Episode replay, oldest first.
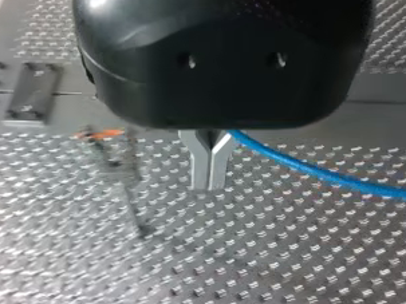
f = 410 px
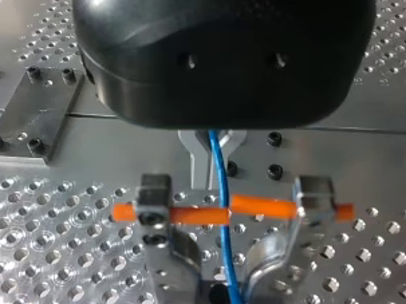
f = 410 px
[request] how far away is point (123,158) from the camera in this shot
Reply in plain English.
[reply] The camera is 28.8 cm from point (123,158).
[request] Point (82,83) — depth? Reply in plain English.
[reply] Its depth is about 34.0 cm.
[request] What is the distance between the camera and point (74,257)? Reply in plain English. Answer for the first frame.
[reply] Around 38.7 cm.
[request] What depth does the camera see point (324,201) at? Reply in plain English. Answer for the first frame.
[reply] Looks like 42.5 cm.
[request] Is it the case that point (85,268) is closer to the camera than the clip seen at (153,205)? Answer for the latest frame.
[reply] No.
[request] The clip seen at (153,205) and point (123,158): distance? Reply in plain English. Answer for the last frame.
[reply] Straight line: 22.9 cm.
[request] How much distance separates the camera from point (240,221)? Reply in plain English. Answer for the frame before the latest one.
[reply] About 41.0 cm.
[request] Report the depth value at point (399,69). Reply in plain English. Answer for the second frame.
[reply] 34.7 cm, roughly.
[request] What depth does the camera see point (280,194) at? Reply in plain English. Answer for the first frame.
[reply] Its depth is about 42.9 cm.
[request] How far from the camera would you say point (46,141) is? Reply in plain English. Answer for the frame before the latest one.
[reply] Its depth is about 46.5 cm.
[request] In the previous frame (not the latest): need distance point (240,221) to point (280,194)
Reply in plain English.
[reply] I'd say 5.3 cm.
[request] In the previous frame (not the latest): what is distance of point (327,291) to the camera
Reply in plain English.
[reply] Depth: 37.4 cm.
